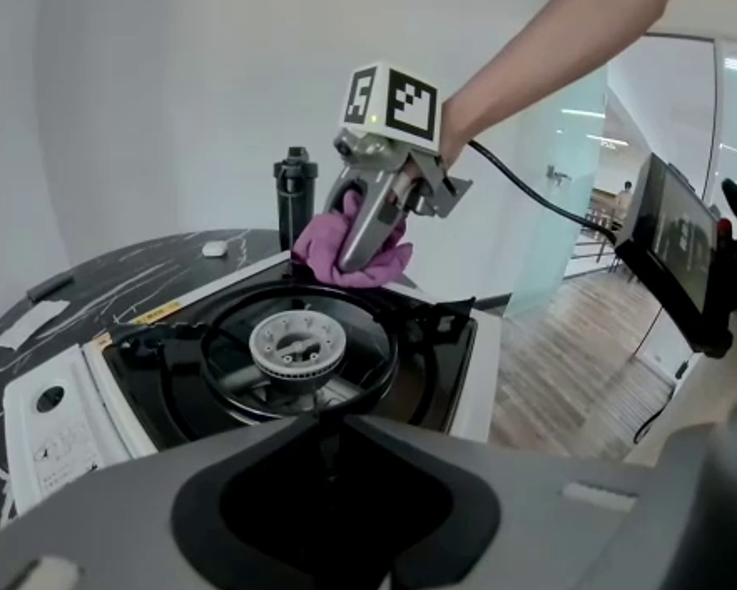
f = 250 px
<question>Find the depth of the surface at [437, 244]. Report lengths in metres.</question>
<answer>1.341 m or so.</answer>
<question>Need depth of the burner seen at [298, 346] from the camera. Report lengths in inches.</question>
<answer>About 6.8 in from the camera.</answer>
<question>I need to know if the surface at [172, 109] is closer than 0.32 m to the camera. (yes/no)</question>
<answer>No.</answer>
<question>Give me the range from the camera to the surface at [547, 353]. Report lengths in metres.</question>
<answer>Depth: 1.553 m.</answer>
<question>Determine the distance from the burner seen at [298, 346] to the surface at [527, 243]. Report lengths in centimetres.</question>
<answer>About 192.6 cm, straight-line.</answer>
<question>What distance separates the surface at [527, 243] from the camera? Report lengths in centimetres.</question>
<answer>165.4 cm or so.</answer>
